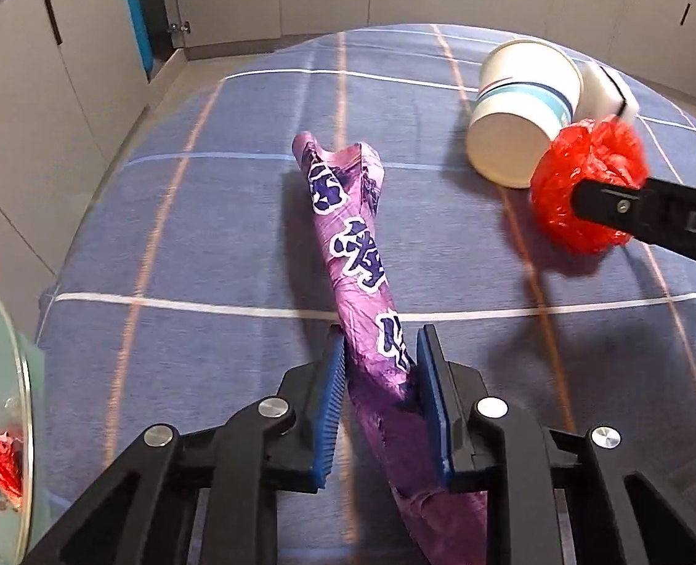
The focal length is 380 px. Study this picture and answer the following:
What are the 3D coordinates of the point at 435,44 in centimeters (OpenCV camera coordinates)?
(7.5, -21.0, 28.2)

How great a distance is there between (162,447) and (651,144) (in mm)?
370

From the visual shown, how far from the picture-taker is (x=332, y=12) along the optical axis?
1308 mm

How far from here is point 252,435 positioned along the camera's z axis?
0.074m

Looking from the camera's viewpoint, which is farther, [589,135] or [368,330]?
[589,135]

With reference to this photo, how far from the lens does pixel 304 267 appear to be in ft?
0.546

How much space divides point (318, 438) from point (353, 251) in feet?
0.217

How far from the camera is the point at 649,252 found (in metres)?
0.176

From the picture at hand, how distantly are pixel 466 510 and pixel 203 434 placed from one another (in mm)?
78

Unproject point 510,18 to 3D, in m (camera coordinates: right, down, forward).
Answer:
(0.712, -1.168, 1.279)

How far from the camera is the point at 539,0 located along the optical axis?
3.832ft

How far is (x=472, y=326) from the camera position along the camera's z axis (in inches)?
6.13

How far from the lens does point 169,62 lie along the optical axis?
1286 millimetres

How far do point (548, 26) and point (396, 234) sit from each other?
1.825 meters

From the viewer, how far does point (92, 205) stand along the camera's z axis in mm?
910

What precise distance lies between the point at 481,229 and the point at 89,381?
197 millimetres

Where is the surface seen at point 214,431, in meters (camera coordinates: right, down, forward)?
(-0.031, 0.035, 0.080)

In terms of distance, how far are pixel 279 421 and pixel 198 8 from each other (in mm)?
1764

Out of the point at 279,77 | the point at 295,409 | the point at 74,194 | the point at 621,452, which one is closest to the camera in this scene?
the point at 621,452

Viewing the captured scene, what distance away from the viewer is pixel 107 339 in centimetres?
13.8

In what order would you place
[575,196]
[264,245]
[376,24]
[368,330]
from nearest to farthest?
[368,330]
[575,196]
[264,245]
[376,24]

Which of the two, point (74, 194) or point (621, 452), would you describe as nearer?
point (621, 452)

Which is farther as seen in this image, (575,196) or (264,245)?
(264,245)
